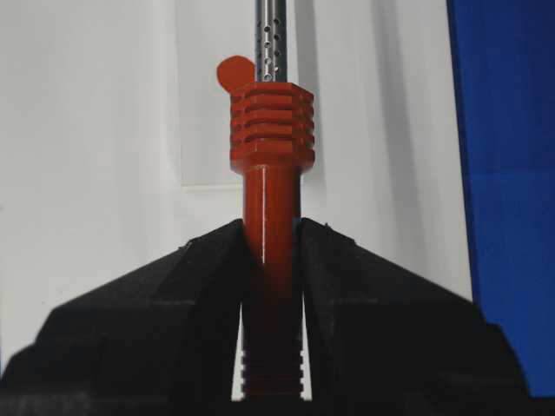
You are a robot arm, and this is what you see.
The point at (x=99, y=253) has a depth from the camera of 25.6 cm.
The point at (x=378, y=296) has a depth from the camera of 8.3 cm.
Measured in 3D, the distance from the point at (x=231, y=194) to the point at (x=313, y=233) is 13.8 cm.
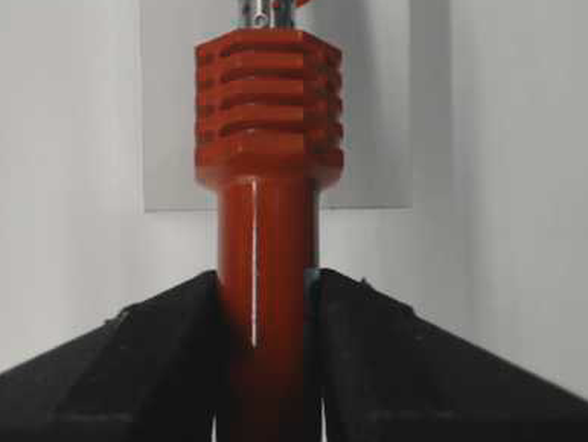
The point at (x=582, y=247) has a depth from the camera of 22.9 cm.
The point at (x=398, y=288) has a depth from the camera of 22.2 cm.
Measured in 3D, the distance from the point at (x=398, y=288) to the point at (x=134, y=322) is 11.3 cm.
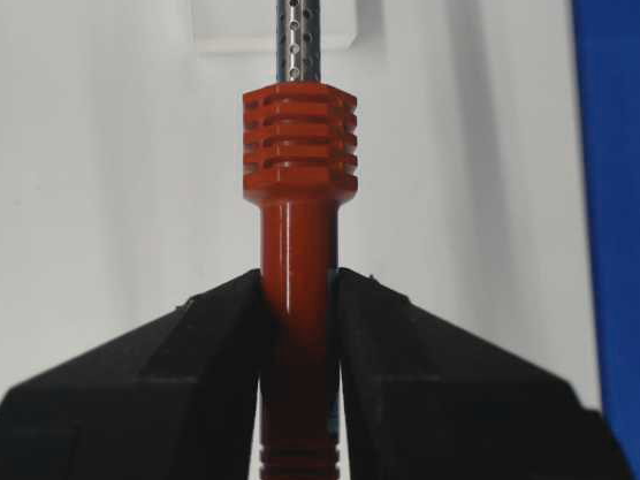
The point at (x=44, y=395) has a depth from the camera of 7.7 cm.
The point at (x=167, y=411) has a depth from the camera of 7.5 cm.
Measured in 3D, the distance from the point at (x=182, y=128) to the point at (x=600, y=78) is 16.0 cm.
